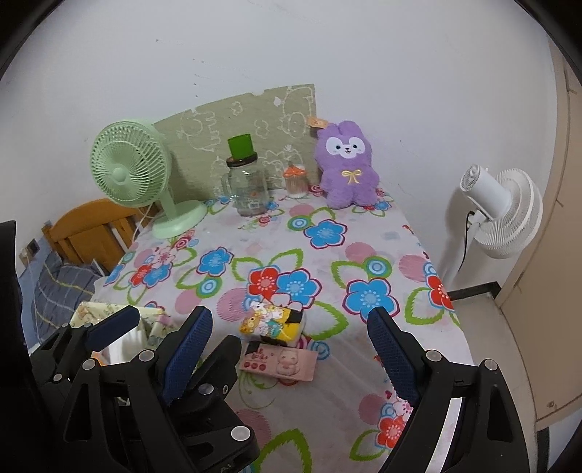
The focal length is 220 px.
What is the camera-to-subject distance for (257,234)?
45.9 centimetres

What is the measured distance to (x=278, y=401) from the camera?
0.208 meters

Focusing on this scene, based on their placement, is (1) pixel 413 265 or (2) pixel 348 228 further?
(2) pixel 348 228

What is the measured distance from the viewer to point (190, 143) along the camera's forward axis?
0.539m

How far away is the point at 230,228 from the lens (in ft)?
1.631

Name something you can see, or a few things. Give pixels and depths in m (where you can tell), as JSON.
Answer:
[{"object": "pink tissue pack", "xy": [278, 365], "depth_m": 0.234}, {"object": "yellow cartoon tissue pack", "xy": [272, 321], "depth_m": 0.265}, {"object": "purple plush rabbit", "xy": [347, 166], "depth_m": 0.451}, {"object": "pale yellow fabric basket", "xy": [109, 313]}]

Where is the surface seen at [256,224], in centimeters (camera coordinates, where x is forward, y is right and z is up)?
(49.1, -7.2, 5.4)

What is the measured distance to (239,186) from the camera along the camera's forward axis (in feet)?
1.538

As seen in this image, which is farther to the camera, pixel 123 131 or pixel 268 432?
pixel 123 131

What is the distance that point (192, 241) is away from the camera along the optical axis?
0.484 metres

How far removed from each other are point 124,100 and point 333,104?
0.610 meters

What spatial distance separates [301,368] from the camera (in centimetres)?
22.9

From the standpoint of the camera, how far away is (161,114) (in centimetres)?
47.3

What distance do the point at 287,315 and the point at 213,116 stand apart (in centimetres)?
52.4

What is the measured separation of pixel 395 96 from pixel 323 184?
322 mm

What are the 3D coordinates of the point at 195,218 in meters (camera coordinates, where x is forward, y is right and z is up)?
(0.545, -0.242, 0.081)

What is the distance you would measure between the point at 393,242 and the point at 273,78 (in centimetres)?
46.6
